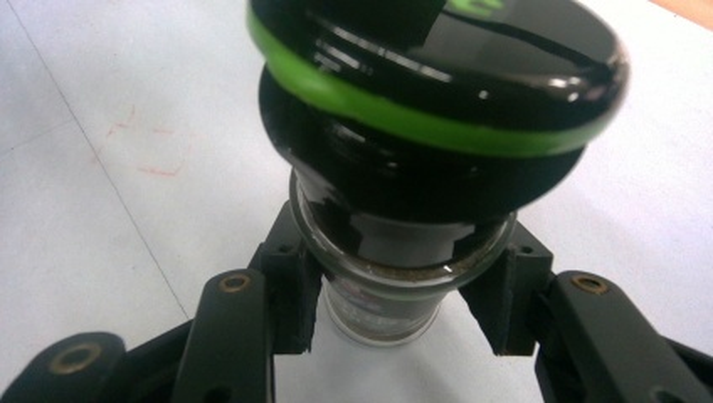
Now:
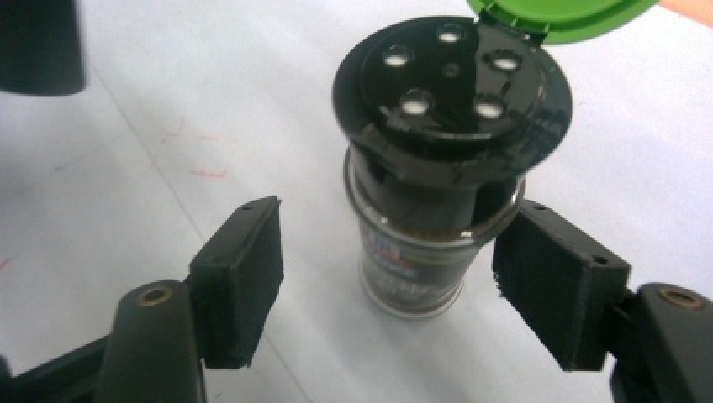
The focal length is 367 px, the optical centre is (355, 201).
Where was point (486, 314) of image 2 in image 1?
[465, 340]
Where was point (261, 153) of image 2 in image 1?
[220, 150]
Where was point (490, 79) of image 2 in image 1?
moved
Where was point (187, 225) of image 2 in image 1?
[130, 231]
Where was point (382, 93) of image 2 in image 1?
moved
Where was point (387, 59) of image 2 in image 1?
moved
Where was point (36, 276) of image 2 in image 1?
out of view
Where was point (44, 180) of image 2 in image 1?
out of view
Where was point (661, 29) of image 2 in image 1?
[657, 28]
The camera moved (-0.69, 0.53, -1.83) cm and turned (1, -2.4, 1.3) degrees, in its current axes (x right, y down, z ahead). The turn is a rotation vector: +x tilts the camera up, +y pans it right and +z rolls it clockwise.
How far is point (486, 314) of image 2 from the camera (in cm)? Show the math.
Same point in image 1: (465, 340)
Lens distortion: small
Corrected for the turn = (465, 340) rotated by (-1, 2.4, -1.3) degrees = (486, 347)
Disparity in y = 347 - 314 = 33 px
Pixels from centre = 347 - 201 = 146 px
Depth = (focal length · move down - pixels from centre · move ahead) / disparity = (367 · 0.53 - 146 · (-1.83)) / 33 = (194.51 - (-267.18)) / 33 = 461.69 / 33 = 14.0 cm
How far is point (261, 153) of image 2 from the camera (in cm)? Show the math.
Same point in image 1: (220, 150)
Lens distortion: small
Corrected for the turn = (220, 150) rotated by (-1, 2.4, -1.3) degrees = (236, 160)
Disparity in x = 236 - 261 = -25 px
Pixels from centre = 236 - 355 = -119 px
Depth = (focal length · move right - pixels from centre · move ahead) / disparity = (367 · (-0.69) - (-119) · (-1.83)) / (-25) = (-253.23 - 217.77) / (-25) = -471 / (-25) = 18.8 cm
